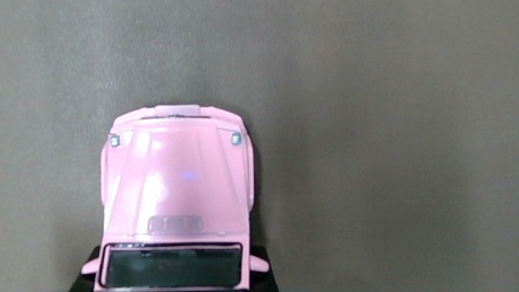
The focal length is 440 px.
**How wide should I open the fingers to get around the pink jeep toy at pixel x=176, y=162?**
48 mm.

